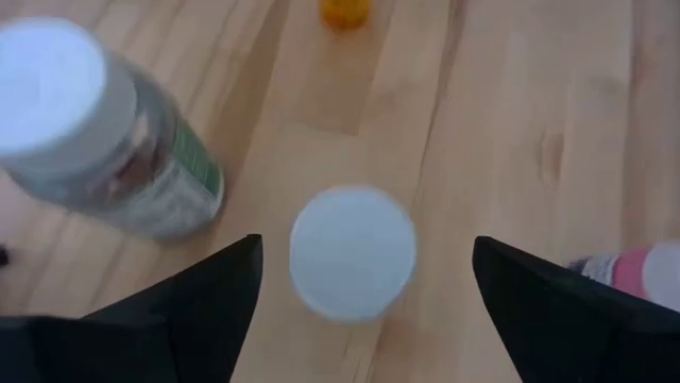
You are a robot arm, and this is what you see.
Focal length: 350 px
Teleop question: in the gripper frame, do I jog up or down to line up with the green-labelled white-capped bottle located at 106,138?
up
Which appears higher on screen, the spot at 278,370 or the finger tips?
the finger tips
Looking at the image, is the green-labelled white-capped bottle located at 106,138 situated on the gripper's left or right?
left
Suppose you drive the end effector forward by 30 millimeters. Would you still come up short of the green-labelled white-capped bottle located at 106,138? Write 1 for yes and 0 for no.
0
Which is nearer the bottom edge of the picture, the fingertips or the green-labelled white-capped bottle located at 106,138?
the fingertips
